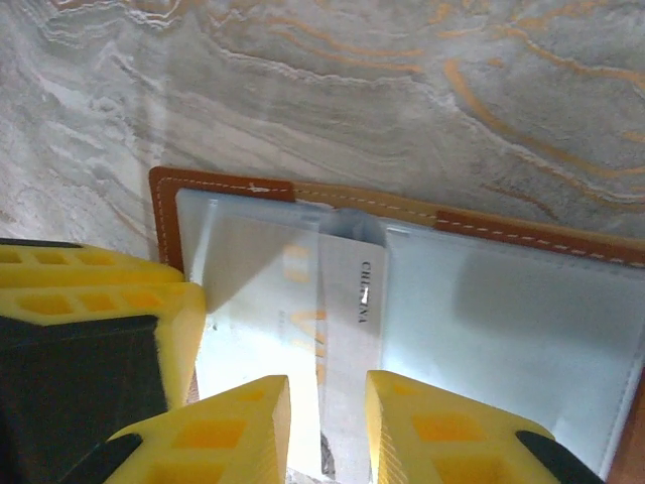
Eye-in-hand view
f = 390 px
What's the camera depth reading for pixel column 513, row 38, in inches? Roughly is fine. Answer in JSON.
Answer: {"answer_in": 3}
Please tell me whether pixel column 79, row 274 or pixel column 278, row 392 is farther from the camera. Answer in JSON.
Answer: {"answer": "pixel column 79, row 274"}
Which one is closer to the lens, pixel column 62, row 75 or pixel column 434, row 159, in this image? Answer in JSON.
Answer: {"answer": "pixel column 434, row 159"}
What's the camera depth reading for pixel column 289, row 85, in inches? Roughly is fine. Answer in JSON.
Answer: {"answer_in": 4}
